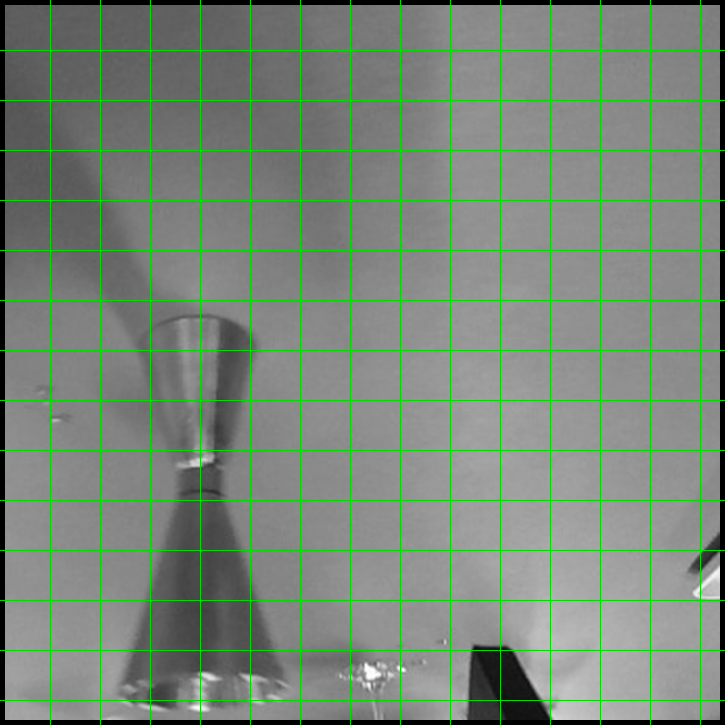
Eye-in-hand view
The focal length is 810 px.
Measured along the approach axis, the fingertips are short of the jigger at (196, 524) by 8.4 cm.
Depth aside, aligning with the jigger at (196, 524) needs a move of 1.6 cm left and 1.3 cm up.
